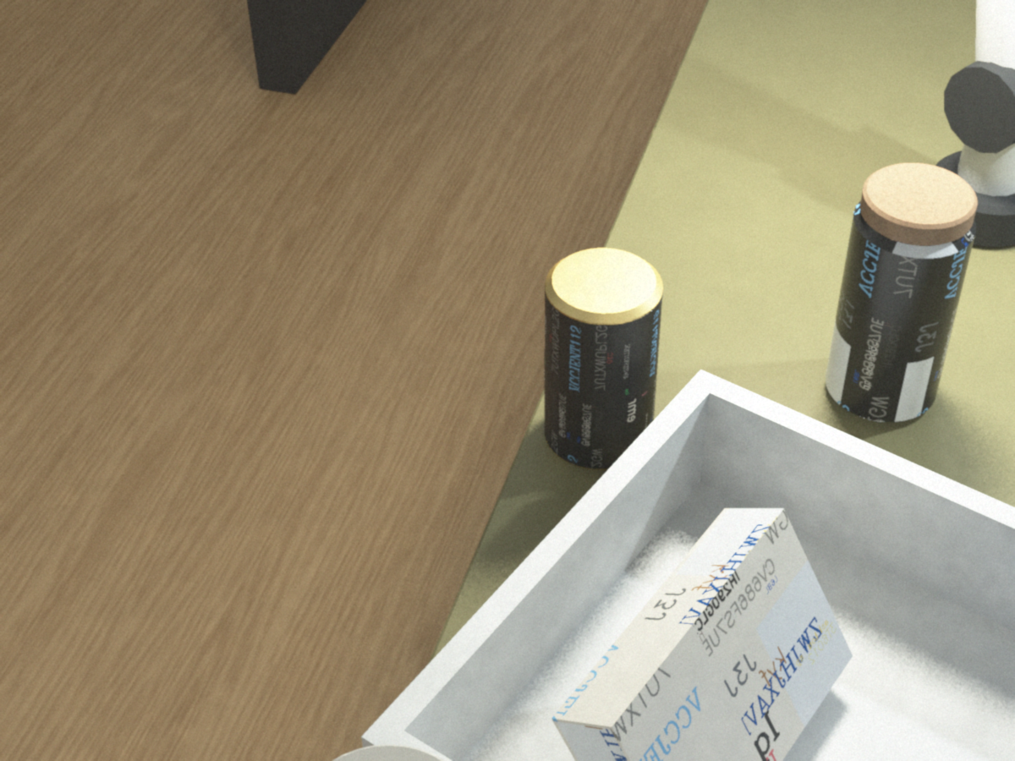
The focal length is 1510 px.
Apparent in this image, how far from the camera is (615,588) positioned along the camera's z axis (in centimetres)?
83.4

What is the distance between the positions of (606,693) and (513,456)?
4.173 feet

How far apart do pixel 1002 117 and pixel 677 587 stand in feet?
1.48

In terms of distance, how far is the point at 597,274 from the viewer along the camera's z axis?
84.8 cm

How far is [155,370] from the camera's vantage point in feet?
6.81

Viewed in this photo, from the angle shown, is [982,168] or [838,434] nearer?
[838,434]

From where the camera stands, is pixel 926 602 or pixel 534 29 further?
pixel 534 29

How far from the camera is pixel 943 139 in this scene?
45.68 inches

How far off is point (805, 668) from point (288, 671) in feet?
3.43

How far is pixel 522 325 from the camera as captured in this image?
2135mm

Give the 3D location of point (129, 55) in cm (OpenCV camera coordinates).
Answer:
(-67.3, -58.0, 270.0)

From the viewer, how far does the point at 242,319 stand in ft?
7.07

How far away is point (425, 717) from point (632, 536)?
0.18 metres

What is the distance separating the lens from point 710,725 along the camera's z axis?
0.69 metres

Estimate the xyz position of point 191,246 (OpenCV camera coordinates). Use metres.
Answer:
(-0.476, -0.202, 2.281)

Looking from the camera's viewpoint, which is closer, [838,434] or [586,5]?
[838,434]

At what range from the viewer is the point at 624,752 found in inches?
25.76
